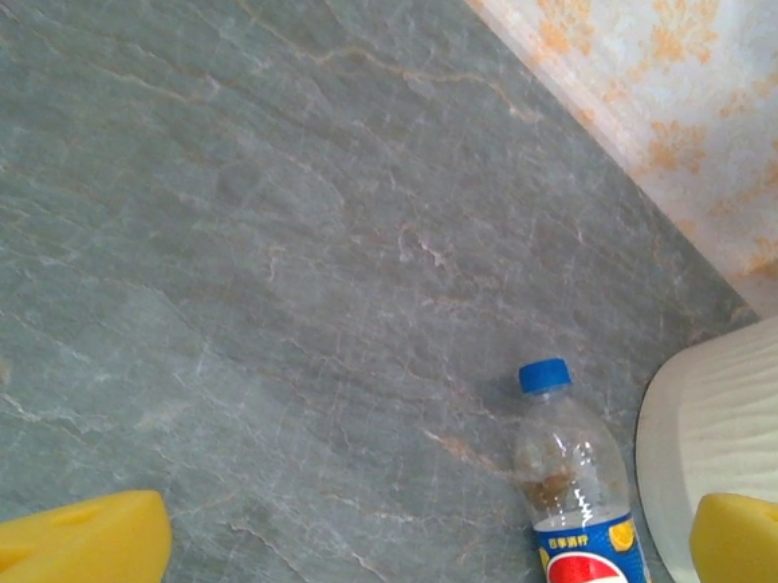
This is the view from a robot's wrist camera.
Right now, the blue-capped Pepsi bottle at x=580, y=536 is 22.7 cm from the gripper tips.
